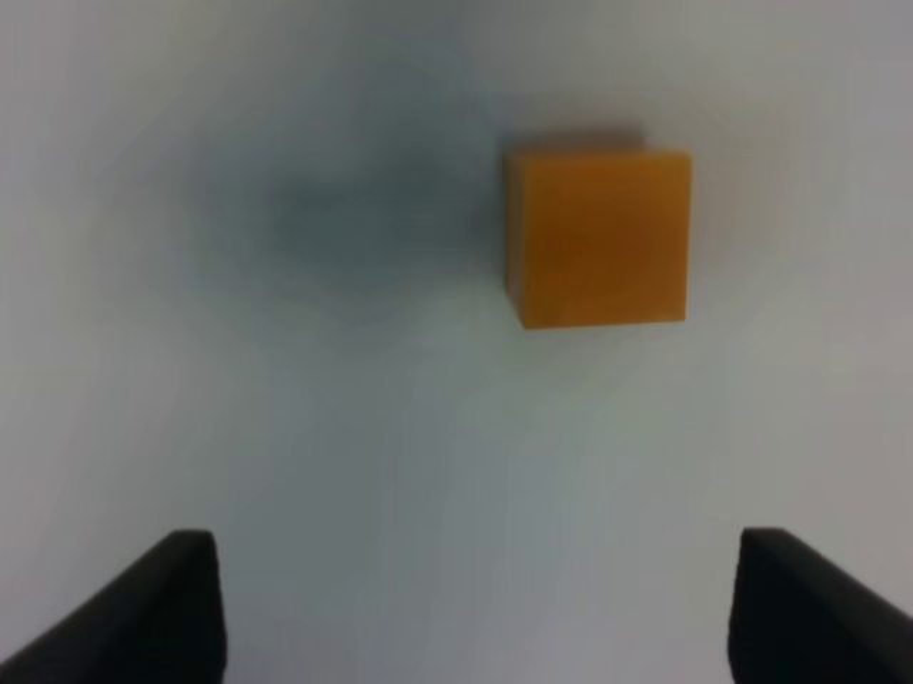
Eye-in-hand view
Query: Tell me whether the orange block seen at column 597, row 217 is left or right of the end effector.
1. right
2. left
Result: 1
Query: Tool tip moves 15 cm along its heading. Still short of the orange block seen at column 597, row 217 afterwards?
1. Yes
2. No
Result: 2
